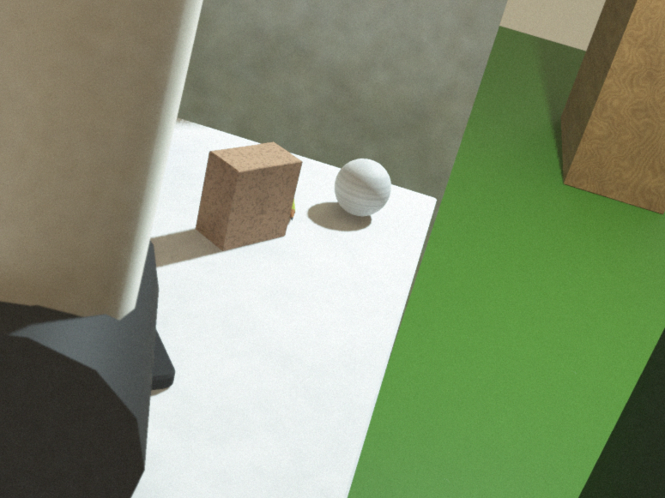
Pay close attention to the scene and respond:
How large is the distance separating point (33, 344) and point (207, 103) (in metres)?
1.037

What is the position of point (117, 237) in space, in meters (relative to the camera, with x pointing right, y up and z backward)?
(-0.071, 0.004, -0.286)

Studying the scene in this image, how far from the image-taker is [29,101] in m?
0.247

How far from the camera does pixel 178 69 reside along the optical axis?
27.4 cm

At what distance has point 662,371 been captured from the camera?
930 mm

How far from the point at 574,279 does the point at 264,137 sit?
137.3 centimetres

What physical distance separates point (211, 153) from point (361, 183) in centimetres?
16.6

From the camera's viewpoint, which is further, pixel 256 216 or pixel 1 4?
pixel 256 216

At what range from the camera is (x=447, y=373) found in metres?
1.854

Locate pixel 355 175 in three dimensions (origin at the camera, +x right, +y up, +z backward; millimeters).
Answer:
(22, 71, -835)

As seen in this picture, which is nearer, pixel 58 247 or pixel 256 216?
pixel 58 247

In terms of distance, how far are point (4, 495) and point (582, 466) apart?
154.9 cm

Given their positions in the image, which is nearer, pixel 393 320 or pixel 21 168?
pixel 21 168

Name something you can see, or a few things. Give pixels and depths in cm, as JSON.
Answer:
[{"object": "ball", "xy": [362, 187], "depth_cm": 83.2}, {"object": "box", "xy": [247, 195], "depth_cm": 73.1}]

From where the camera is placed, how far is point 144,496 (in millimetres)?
491

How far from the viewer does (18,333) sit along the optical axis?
0.876 feet

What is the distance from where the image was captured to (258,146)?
0.764 meters

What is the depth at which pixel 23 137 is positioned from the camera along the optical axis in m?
0.252
